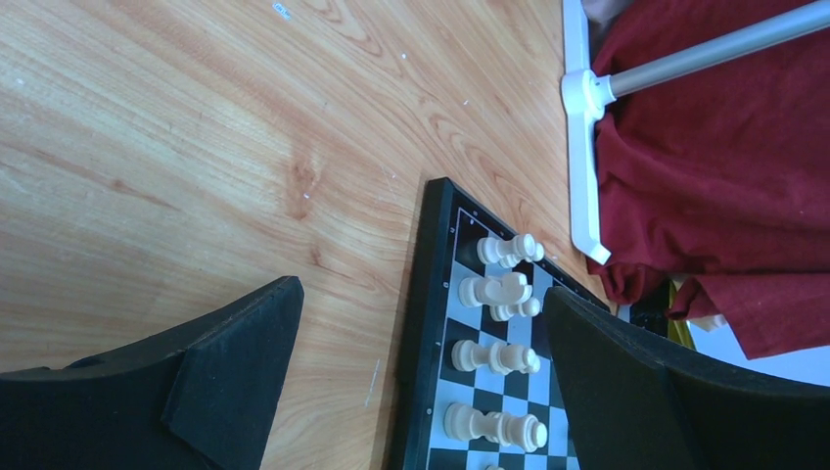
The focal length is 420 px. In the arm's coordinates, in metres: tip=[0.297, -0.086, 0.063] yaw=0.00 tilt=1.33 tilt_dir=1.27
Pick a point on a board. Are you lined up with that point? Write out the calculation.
Board: at (441, 322)
Spot straight below the gripper: (324, 306)
Gap right in the picture ~ 0.061 m
Gap up in the picture ~ -0.002 m
Picture right, in the arm's axes = (cos(yaw), sin(yaw)) = (cos(0.00), sin(0.00)) = (1.000, 0.000)
Picture up, in the arm's axes = (-sin(yaw), cos(yaw)) = (0.000, 1.000)
Move = gap right * picture right + gap up * picture up = 0.061 * (1.000, 0.000) + (-0.002) * (0.000, 1.000) = (0.061, -0.002) m
Goal = tip + move = (0.297, -0.086) + (0.061, -0.002) = (0.358, -0.088) m
Distance to move = sqrt(0.061**2 + (-0.002)**2) = 0.061 m
Lined up (within 0.02 m)? 0.061 >= 0.02, so no
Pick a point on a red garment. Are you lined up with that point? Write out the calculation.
Red garment: at (713, 159)
Spot straight below the gripper: (324, 306)
Gap right in the picture ~ 0.369 m
Gap up in the picture ~ 0.187 m
Picture right, in the arm's axes = (cos(yaw), sin(yaw)) = (cos(0.00), sin(0.00)) = (1.000, 0.000)
Picture up, in the arm's axes = (-sin(yaw), cos(yaw)) = (0.000, 1.000)
Move = gap right * picture right + gap up * picture up = 0.369 * (1.000, 0.000) + 0.187 * (0.000, 1.000) = (0.369, 0.187) m
Goal = tip + move = (0.297, -0.086) + (0.369, 0.187) = (0.666, 0.101) m
Distance to move = sqrt(0.369**2 + 0.187**2) = 0.414 m
Lined up (within 0.02 m)? 0.414 >= 0.02, so no
